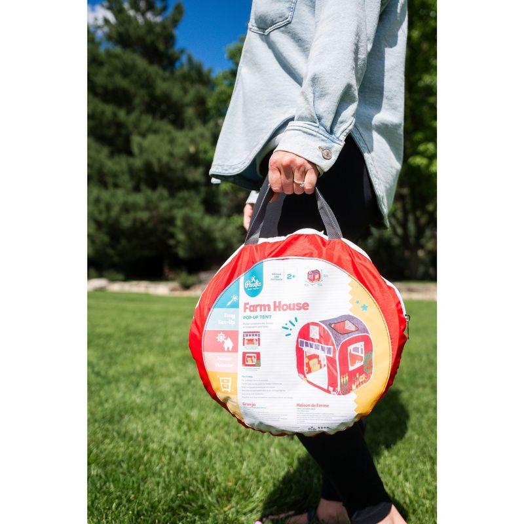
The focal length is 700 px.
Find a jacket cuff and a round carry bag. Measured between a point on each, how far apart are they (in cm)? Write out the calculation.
Jacket cuff: at (311, 143), depth ≈ 121.6 cm
Round carry bag: at (297, 331), depth ≈ 120.7 cm
Offset in the image plane ≈ 32.6 cm
Depth offset = 121.6 - 120.7 = 0.9 cm
Distance = √(offset in the image plane² + depth offset²) = √(32.6² + 0.9²) = 32.6 cm
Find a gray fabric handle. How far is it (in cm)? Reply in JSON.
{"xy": [262, 213], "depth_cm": 136.2}
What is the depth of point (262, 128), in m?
1.347
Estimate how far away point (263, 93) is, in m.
1.361
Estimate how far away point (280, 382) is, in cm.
120.0
